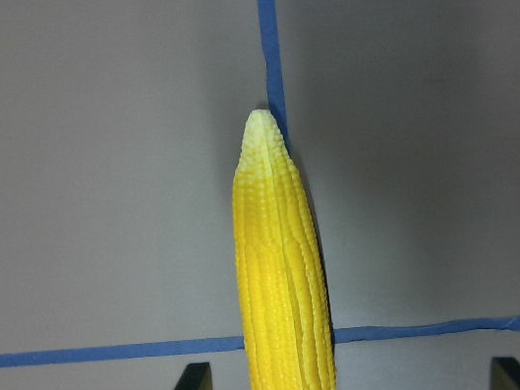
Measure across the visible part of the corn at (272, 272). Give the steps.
Physical size ≈ 4.8 cm
Opposite edges: (237, 277), (321, 267)
Size in the image = √((321 − 237)² + (277 − 267)²) = 85 px
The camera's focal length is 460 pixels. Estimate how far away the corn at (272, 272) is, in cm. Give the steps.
Depth = focal length × physical size ÷ size in the image = 460 × 4.8 ÷ 85 = 26.0 cm
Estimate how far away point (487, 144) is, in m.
0.275
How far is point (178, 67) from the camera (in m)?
0.271
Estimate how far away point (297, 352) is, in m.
0.252
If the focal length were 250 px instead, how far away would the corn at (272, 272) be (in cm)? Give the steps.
Depth = focal length × physical size ÷ size in the image = 250 × 4.8 ÷ 85 = 14.1 cm
